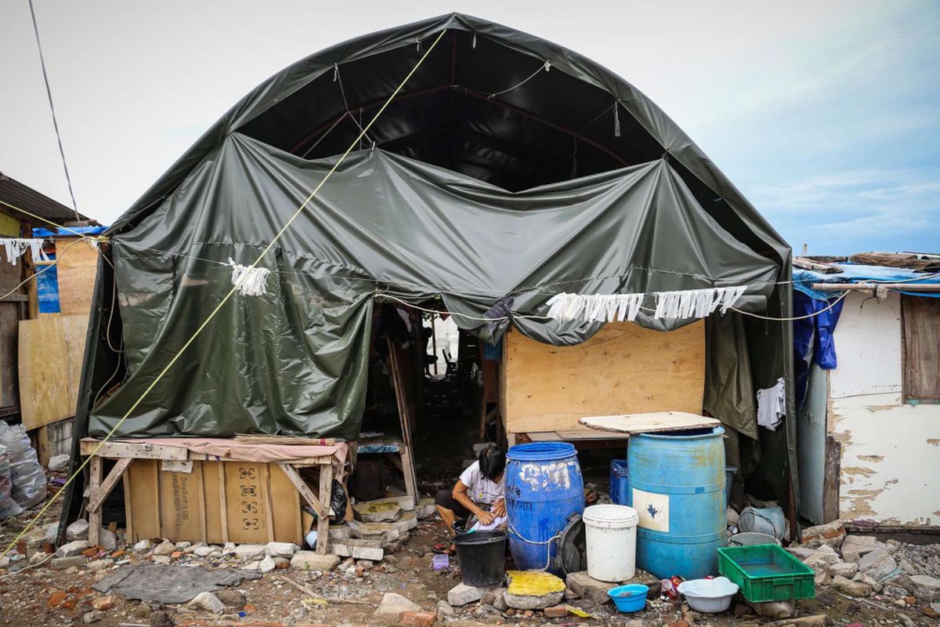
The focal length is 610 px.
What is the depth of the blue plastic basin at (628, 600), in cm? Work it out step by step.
Edges: (607, 593), (647, 593)
Physical size ≈ 33.0 cm
Size in pixels = 647 - 607 = 40 px
Distance from the camera = focal length × physical size / size in pixels = 610 × 33.0 / 40 = 503.2 cm
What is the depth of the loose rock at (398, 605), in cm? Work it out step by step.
Edges: (377, 608), (421, 609)
Physical size ≈ 37.8 cm
Size in pixels = √((421 - 377)² + (609 - 608)²) = 44 px
Distance from the camera = focal length × physical size / size in pixels = 610 × 37.8 / 44 = 524.0 cm
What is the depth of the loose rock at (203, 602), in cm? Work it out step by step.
Edges: (189, 601), (224, 608)
Physical size ≈ 30.8 cm
Size in pixels = √((224 - 189)² + (608 - 601)²) = 36 px
Distance from the camera = focal length × physical size / size in pixels = 610 × 30.8 / 36 = 521.9 cm
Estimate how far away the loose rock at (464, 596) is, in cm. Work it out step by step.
Edges: (446, 593), (484, 593)
Physical size ≈ 32.4 cm
Size in pixels = 484 - 446 = 38 px
Distance from the camera = focal length × physical size / size in pixels = 610 × 32.4 / 38 = 520.1 cm
